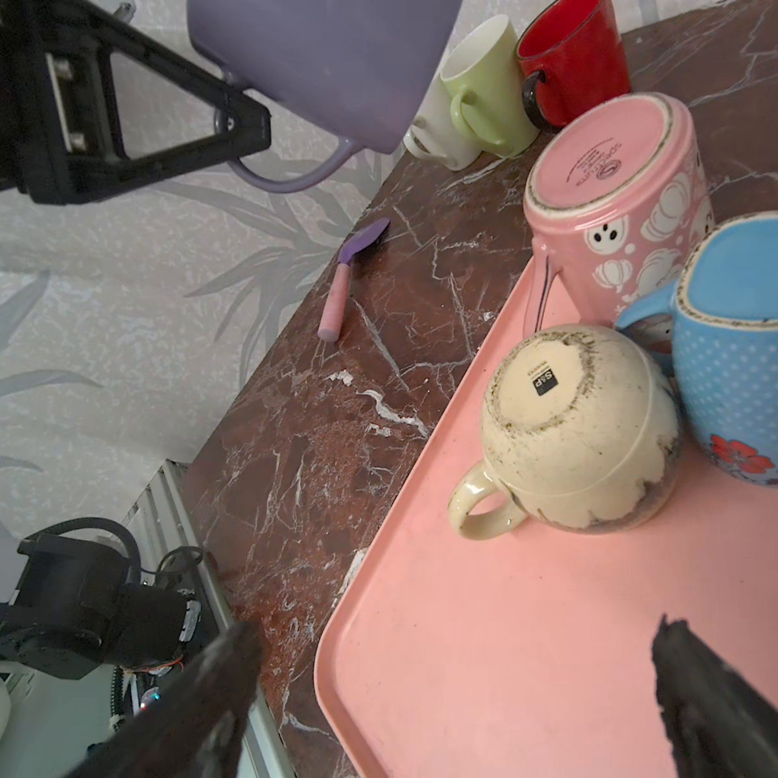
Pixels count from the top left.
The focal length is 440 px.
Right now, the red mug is 44.6 cm from the gripper tips.
